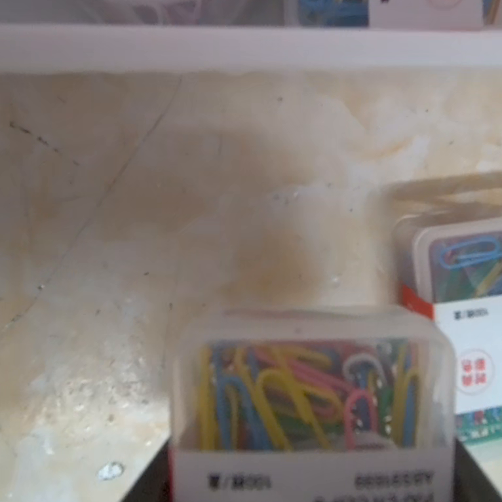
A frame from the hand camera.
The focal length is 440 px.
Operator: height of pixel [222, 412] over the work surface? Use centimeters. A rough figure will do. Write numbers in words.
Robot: seven centimetres
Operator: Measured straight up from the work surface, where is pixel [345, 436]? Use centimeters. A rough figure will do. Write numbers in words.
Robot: seven centimetres
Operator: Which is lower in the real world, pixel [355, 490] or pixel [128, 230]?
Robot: pixel [128, 230]
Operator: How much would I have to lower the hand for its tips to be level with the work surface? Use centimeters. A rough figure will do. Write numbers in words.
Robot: five centimetres
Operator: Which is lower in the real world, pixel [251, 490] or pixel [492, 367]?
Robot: pixel [492, 367]
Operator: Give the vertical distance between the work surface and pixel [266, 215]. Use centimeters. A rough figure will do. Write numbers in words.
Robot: zero centimetres
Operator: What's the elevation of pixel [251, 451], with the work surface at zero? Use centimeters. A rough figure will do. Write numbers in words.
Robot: seven centimetres
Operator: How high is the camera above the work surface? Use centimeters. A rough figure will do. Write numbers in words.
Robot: fourteen centimetres
